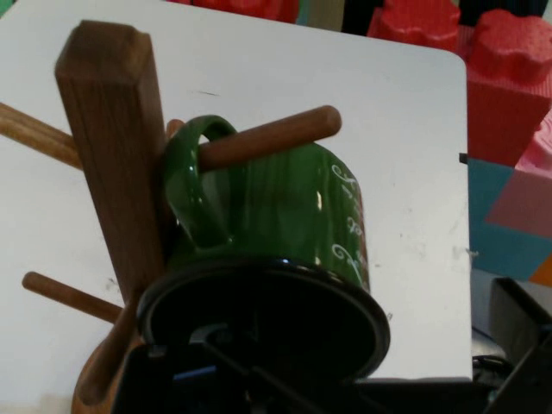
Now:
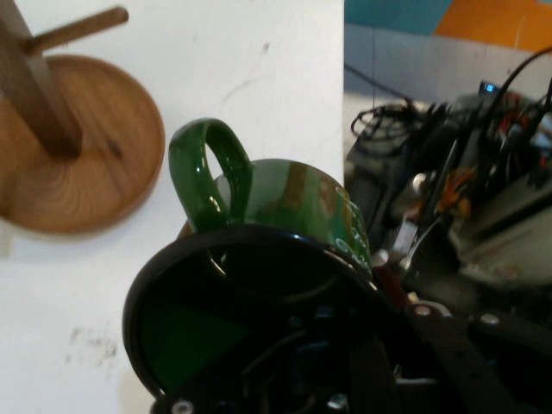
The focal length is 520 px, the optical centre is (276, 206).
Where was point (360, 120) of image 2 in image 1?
hidden
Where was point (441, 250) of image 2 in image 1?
out of view
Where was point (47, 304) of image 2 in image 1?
out of view
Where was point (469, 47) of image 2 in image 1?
out of view
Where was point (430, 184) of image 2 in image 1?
out of view
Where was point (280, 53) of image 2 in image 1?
[403, 328]
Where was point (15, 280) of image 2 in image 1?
out of view
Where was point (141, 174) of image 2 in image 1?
out of view
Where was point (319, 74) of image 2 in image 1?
[445, 357]
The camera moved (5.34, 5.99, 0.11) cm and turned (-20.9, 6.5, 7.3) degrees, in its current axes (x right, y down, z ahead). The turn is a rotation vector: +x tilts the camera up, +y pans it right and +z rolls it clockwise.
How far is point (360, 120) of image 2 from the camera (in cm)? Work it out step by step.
Same point in image 1: hidden, so can't triangulate
Depth by eye ≈ 97.4 cm
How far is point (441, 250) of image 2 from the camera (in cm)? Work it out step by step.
Same point in image 1: out of view, so can't triangulate
Depth by eye ≈ 78.9 cm
